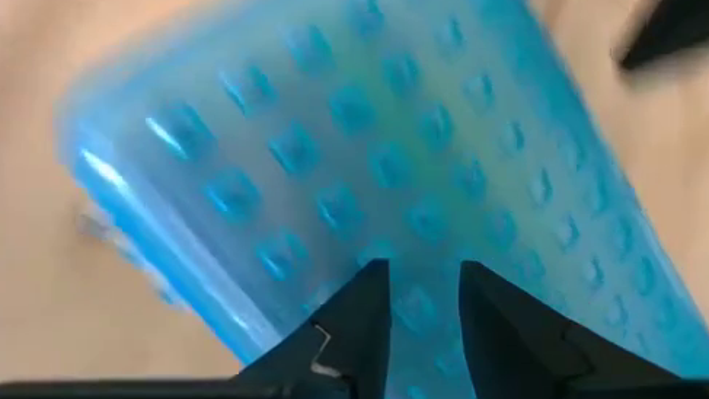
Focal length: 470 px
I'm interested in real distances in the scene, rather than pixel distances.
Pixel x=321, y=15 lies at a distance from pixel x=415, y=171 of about 50mm.
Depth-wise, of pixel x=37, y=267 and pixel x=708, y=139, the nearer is pixel x=37, y=267.
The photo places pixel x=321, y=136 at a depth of 127mm.
